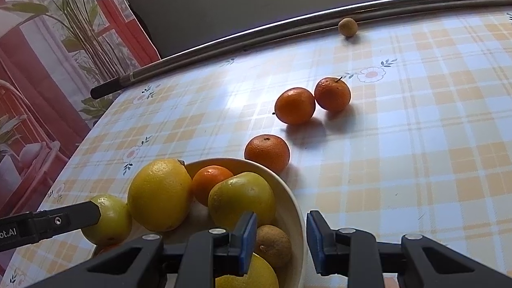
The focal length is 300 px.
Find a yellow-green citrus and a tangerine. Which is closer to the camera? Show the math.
Yellow-green citrus: pixel (241, 199), depth ≈ 19.1 cm
Tangerine: pixel (266, 153), depth ≈ 24.2 cm
Compare the depths: 19.1 < 24.2
Answer: yellow-green citrus
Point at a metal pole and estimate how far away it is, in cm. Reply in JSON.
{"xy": [402, 2], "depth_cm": 38.2}
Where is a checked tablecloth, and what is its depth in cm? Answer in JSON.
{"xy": [462, 159], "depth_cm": 19.7}
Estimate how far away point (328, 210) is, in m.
0.215
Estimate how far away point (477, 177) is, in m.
0.181
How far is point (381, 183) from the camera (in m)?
0.214
